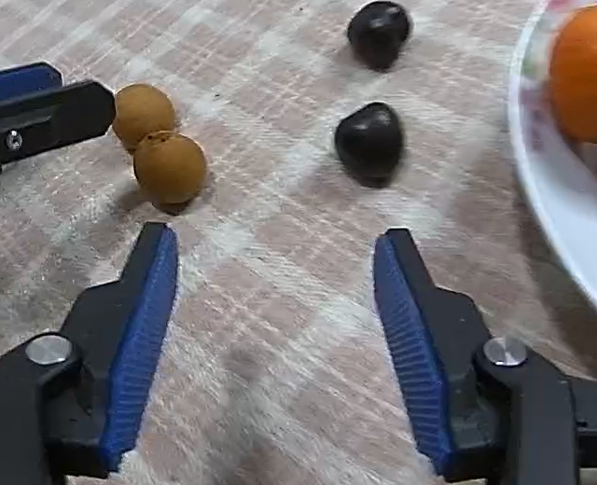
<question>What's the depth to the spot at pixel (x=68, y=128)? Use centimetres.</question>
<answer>~16.6 cm</answer>
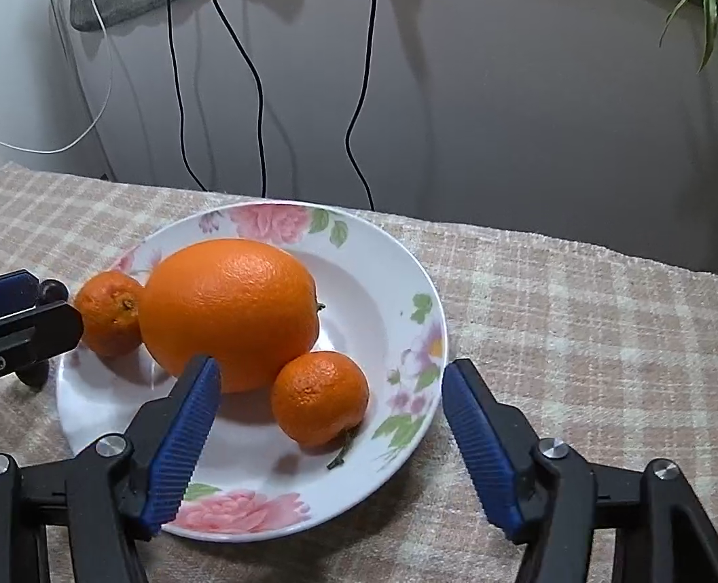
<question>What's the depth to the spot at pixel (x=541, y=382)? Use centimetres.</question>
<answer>~18.8 cm</answer>
